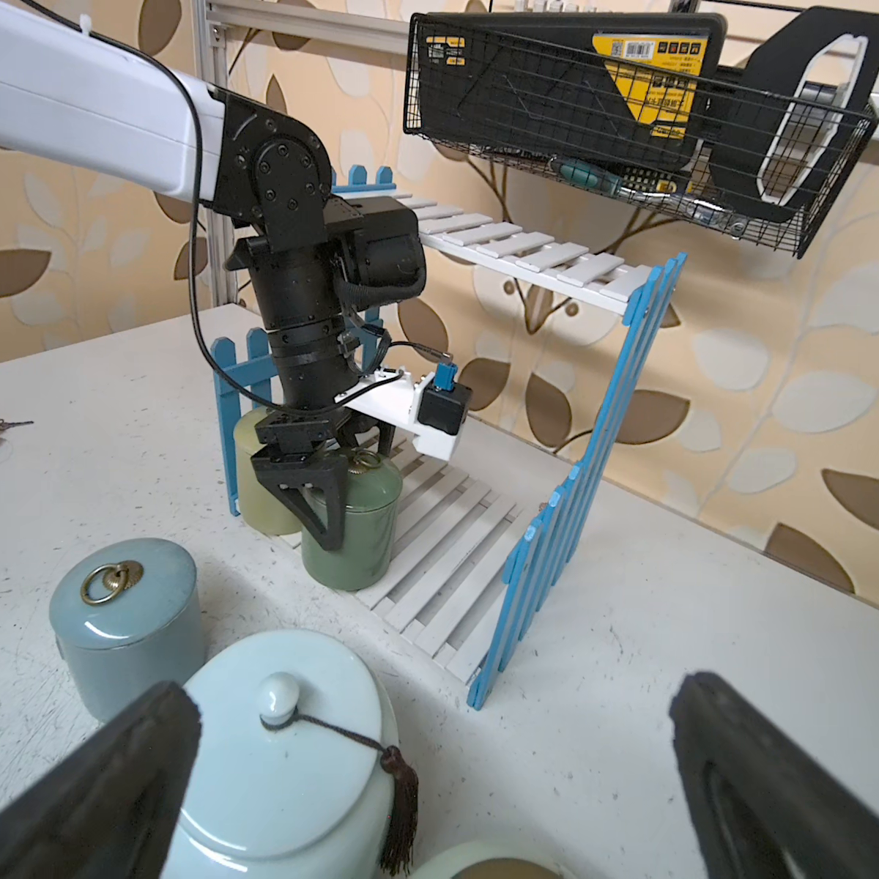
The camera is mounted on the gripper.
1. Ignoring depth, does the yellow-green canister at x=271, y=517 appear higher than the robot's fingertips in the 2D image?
Yes.
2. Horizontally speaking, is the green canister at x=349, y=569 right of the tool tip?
No.
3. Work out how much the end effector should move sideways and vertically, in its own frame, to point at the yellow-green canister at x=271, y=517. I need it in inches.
Left by 5.5 inches, down by 6.7 inches.
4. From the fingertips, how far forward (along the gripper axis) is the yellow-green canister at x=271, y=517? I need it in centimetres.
29.1 centimetres.
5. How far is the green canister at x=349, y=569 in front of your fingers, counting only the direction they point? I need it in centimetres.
26.6 centimetres.
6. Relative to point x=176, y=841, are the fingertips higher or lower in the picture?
Higher.
